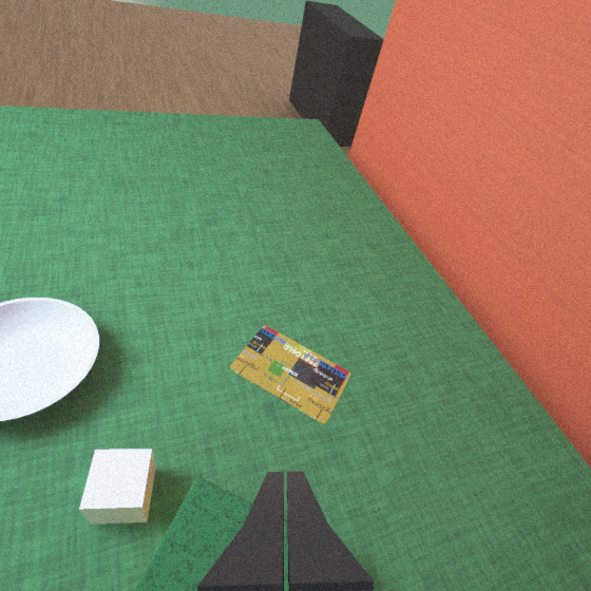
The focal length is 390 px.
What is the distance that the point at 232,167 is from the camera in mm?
513

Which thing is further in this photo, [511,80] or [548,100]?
[511,80]

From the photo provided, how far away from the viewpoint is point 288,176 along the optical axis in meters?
0.523

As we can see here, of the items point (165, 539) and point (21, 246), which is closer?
point (165, 539)

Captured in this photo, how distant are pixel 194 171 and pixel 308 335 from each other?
0.275m

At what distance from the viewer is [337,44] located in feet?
6.664

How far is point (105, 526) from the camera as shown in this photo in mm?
224

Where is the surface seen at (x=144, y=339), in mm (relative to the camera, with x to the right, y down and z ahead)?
(-121, 35, 312)

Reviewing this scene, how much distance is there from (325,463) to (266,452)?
42 millimetres

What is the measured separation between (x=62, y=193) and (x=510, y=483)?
489 millimetres

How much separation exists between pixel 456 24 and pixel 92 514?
61.3 cm

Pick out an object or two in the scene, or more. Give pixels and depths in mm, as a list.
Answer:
- bowl [42,353]: 284 mm
- card [292,373]: 315 mm
- sponge [198,539]: 201 mm
- cube [118,487]: 211 mm

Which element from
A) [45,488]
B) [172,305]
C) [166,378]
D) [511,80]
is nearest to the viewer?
[45,488]

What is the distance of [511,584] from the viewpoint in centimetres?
24.2

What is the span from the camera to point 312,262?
16.29 inches

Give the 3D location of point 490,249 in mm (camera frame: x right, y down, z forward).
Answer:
(238, -56, 478)

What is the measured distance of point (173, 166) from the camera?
48.9cm

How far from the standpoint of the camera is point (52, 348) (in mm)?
287
